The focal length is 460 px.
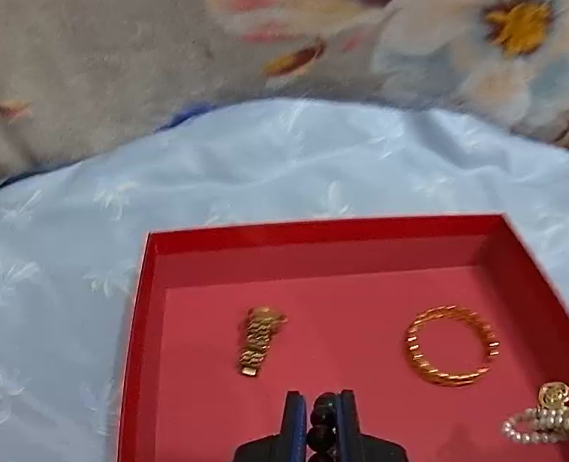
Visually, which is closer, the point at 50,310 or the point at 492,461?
the point at 492,461

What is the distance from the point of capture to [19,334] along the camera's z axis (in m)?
0.265

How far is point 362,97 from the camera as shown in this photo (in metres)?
0.400

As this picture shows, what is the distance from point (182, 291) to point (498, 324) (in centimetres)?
21.3

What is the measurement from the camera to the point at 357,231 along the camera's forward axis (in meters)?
0.295

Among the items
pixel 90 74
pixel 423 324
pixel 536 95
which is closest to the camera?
pixel 423 324

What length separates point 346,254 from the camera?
30.5 centimetres

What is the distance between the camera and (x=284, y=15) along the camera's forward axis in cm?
33.7

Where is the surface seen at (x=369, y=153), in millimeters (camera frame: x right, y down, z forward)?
(71, -67, 384)

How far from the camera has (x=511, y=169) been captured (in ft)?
1.221

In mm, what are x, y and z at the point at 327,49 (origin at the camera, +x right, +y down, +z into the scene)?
(33, -152, 361)

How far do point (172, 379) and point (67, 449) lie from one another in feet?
0.245

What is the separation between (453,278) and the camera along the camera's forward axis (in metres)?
0.313

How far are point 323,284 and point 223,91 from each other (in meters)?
0.195

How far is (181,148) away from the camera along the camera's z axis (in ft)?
1.247

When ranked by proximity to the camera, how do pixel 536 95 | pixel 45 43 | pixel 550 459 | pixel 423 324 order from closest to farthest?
1. pixel 550 459
2. pixel 423 324
3. pixel 45 43
4. pixel 536 95

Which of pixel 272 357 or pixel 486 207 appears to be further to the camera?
pixel 486 207

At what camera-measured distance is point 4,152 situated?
0.388 m

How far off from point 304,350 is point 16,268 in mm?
221

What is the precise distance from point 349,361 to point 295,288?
0.218 feet

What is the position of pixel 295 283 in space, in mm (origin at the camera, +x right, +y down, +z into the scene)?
(7, 35, 308)

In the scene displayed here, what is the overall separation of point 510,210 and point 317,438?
298 mm

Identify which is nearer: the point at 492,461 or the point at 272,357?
the point at 492,461
